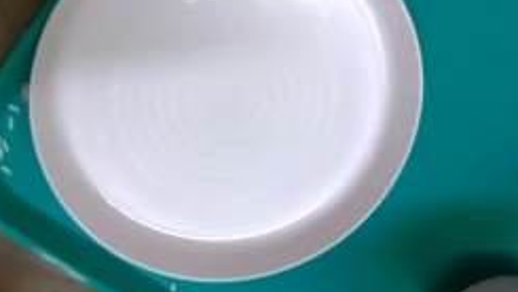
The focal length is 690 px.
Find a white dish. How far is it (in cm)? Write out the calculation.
Position in the image: (229, 75)
Edge pixels: (30, 93), (421, 93)
Apparent size = 421 - 30 = 391 px
Actual size ≈ 19.1 cm
Distance = focal length × actual size / apparent size = 690 × 19.1 / 391 = 33.7 cm
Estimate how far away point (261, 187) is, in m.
0.358
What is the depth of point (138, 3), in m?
0.319
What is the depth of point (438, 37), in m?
0.346
